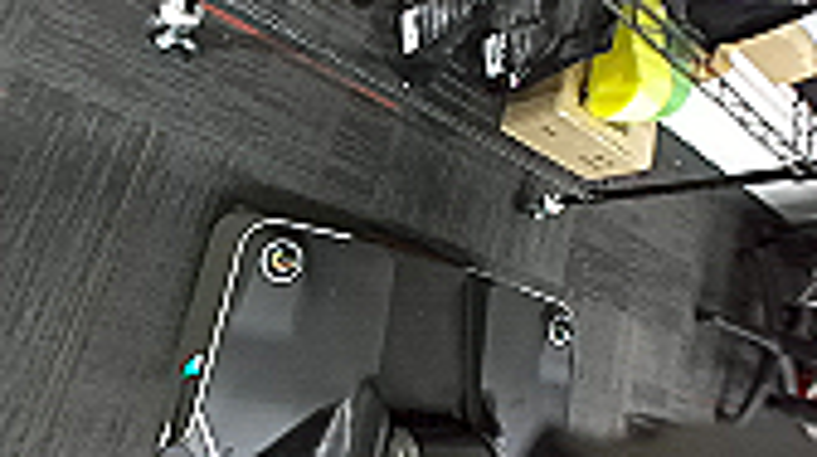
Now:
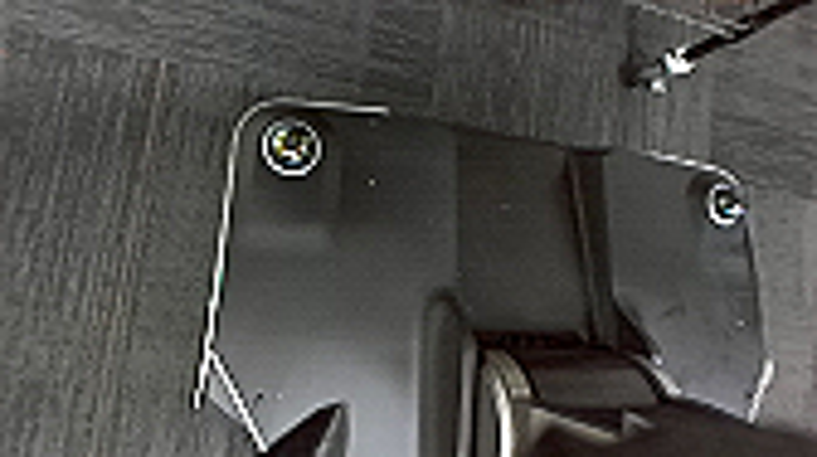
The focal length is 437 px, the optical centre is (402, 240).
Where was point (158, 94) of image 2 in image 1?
[143, 155]
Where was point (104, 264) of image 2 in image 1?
[63, 300]
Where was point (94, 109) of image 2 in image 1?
[82, 158]
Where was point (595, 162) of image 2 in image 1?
[484, 288]
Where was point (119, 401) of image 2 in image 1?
[52, 426]
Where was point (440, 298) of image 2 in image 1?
[368, 383]
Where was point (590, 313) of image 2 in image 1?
[464, 398]
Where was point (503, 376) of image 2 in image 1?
[405, 448]
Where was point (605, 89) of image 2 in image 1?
[502, 209]
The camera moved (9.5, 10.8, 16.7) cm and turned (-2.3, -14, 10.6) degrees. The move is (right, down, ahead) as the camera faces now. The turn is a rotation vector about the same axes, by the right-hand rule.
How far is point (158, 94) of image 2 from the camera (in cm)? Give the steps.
Same point in image 1: (143, 155)
Lens distortion: small
Without the rotation = (143, 155) rotated by (2.3, 14, -10.6) degrees = (259, 182)
Disparity in x = 259 − 158 = 101 px
Pixels from centre = 259 − 402 = -143 px
Depth = (focal length × move right − pixels from centre × move ahead) / disparity = (437 × 9.5 − (-143) × 16.7) / 101 = (4151.5 − (-2388.1)) / 101 = 6539.6 / 101 = 64.7 cm
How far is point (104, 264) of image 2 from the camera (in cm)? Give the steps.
Same point in image 1: (63, 300)
Lens distortion: small
Without the rotation = (63, 300) rotated by (2.3, 14, -10.6) degrees = (222, 319)
Disparity in x = 222 − 104 = 118 px
Pixels from centre = 222 − 402 = -180 px
Depth = (focal length × move right − pixels from centre × move ahead) / disparity = (437 × 9.5 − (-180) × 16.7) / 118 = (4151.5 − (-3006)) / 118 = 7157.5 / 118 = 60.7 cm
